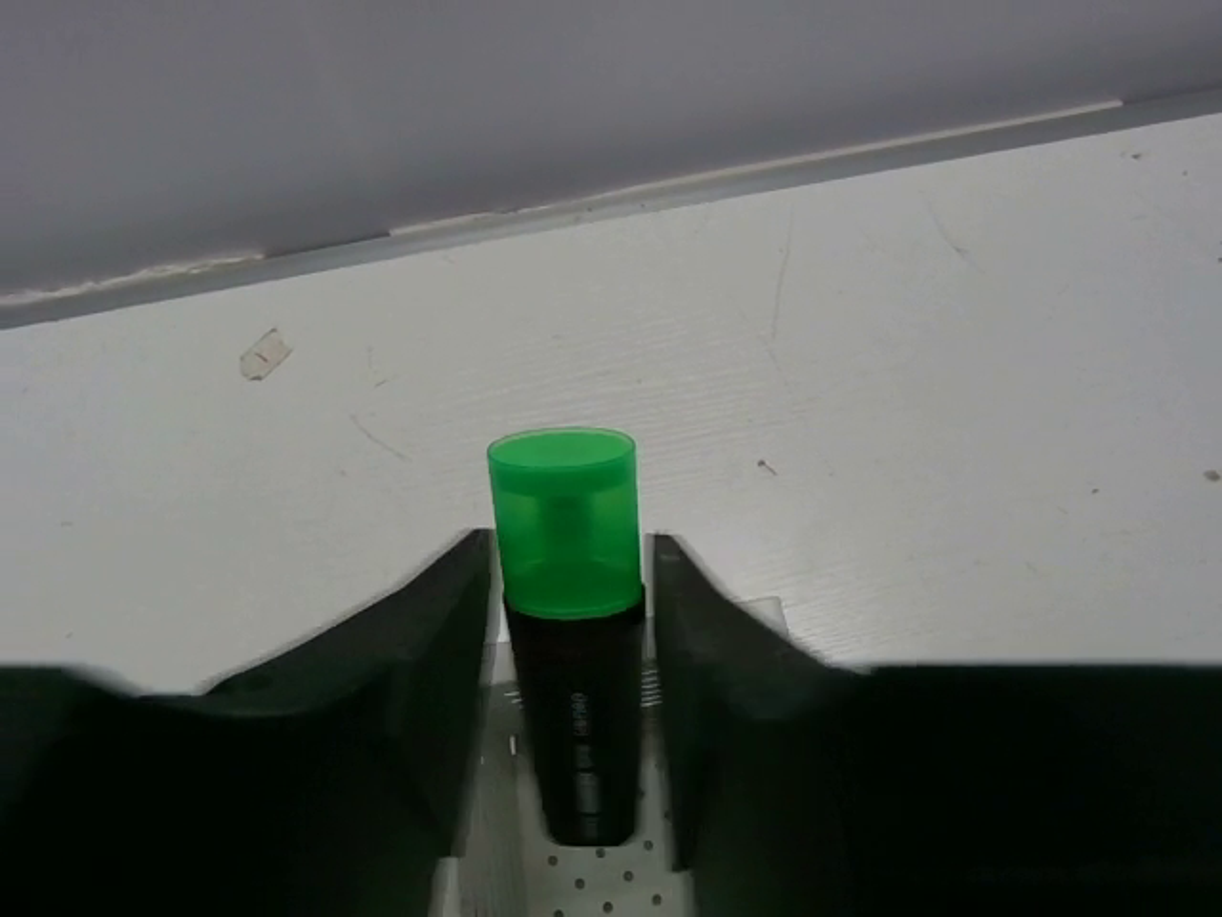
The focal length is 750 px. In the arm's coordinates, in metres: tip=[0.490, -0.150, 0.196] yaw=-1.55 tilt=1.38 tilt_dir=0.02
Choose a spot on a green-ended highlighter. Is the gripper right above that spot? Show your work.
Green-ended highlighter: pixel (562, 482)
Where the gripper would land: (569, 550)
Gap right in the picture ≈ 0.000 m
Gap up in the picture ≈ -0.001 m
Picture right, in the arm's axes = (cos(yaw), sin(yaw)) = (cos(-1.55), sin(-1.55)) = (0.021, -1.000)
Picture up, in the arm's axes = (-sin(yaw), cos(yaw)) = (1.000, 0.021)
Move = gap right × picture right + gap up × picture up = 0.000 × (0.021, -1.000) + (-0.001) × (1.000, 0.021) = (-0.001, 0.000) m
Target = tip + move = (0.490, -0.150) + (-0.001, 0.000) = (0.489, -0.150) m
Length of the move = √((-0.001)² + 0.000²) = 0.001 m
Lined up (within 0.02 m)? 0.001 < 0.02, so yes
